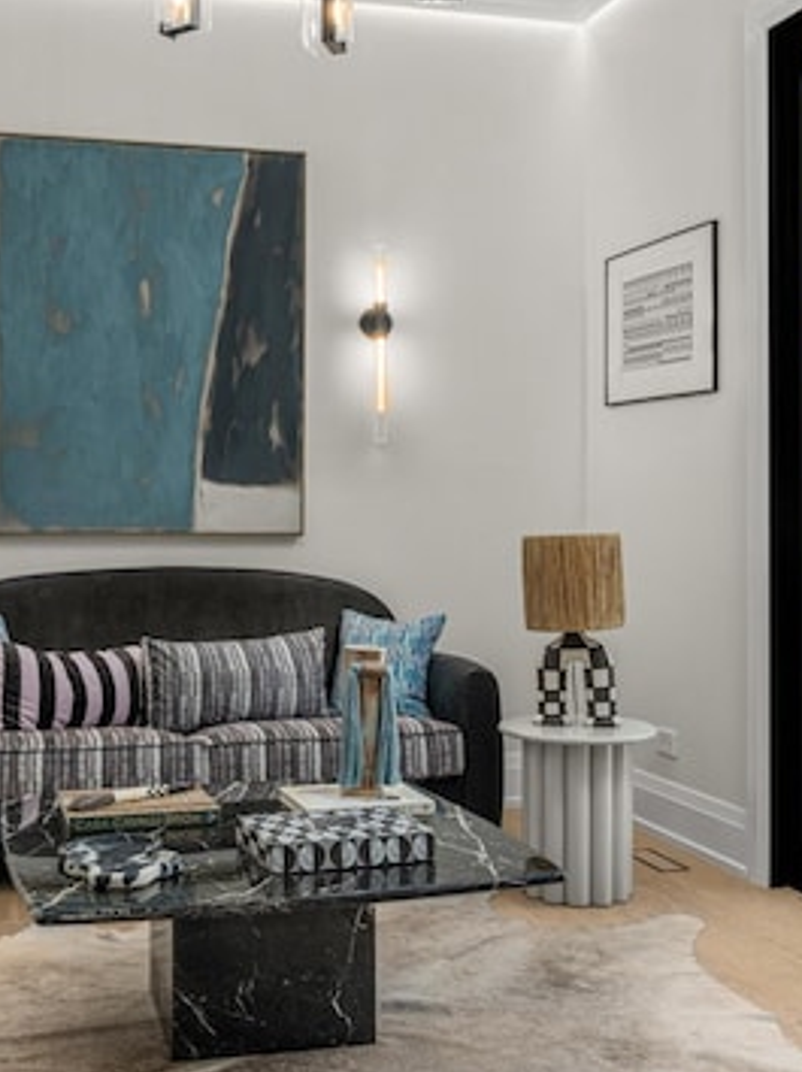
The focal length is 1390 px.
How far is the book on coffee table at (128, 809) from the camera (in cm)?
297.5
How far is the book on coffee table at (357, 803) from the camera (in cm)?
313.2
